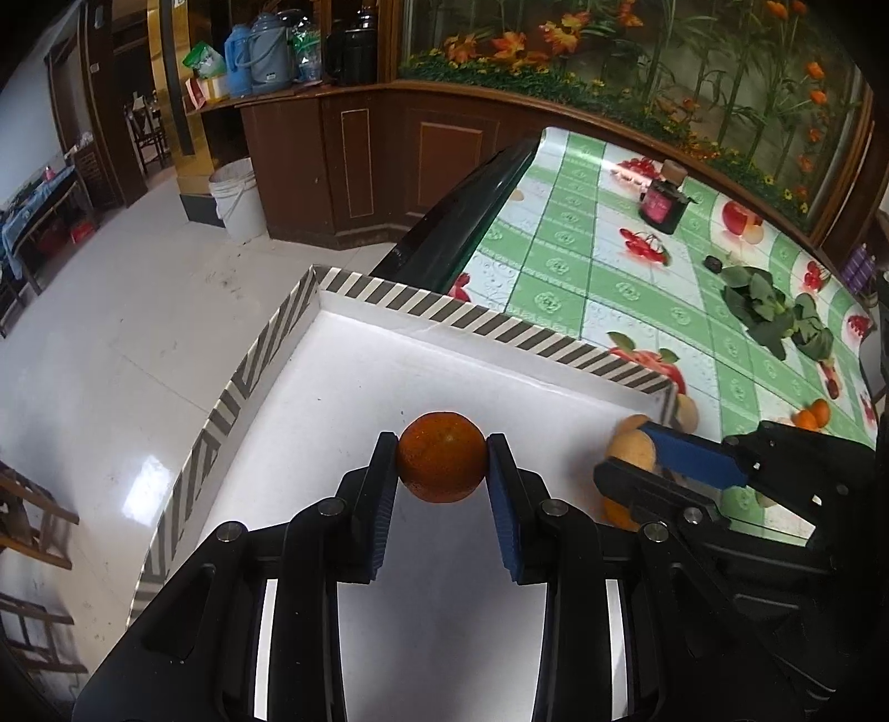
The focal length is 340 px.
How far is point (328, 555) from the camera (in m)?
0.07
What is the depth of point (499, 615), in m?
0.12
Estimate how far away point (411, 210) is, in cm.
134.8
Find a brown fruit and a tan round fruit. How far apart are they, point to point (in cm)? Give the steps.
Brown fruit: at (443, 452), depth ≈ 10.7 cm
Tan round fruit: at (634, 447), depth ≈ 12.7 cm
Offset in the image plane ≈ 8.2 cm
Depth offset = 12.7 - 10.7 = 2.0 cm
Straight-line distance = √(offset in the image plane² + depth offset²) = √(8.2² + 2.0²) = 8.4 cm
